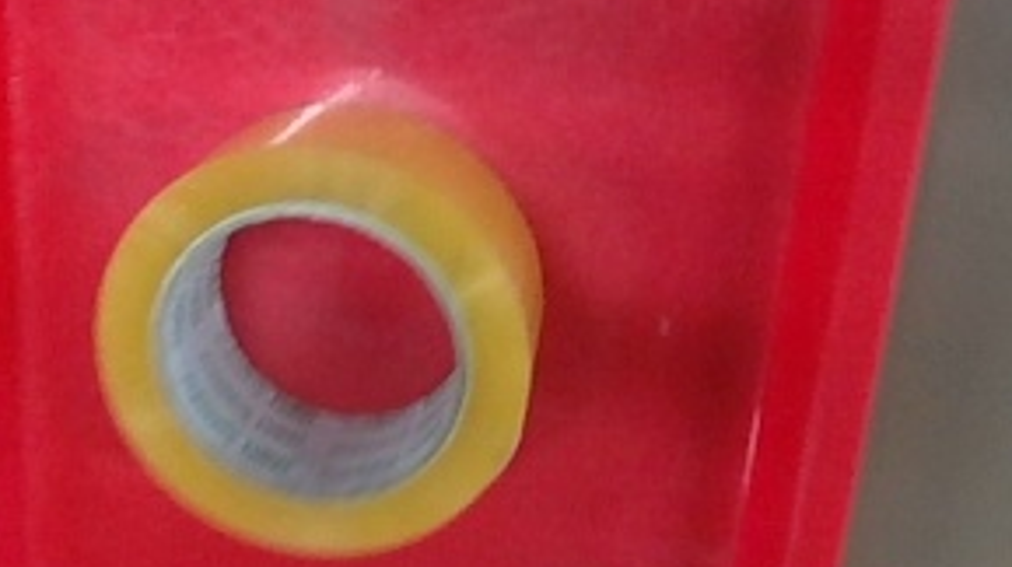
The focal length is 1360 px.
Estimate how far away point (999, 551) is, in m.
0.384
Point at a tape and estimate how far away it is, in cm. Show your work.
Pixel: (295, 474)
Opposite edges: (142, 464), (520, 211)
Size in pixels = √((520 - 142)² + (464 - 211)²) = 455 px
Physical size ≈ 12.0 cm
Distance = focal length · physical size / size in pixels = 1360 · 12.0 / 455 = 35.9 cm
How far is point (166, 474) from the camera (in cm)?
36.0
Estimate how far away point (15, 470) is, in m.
0.421
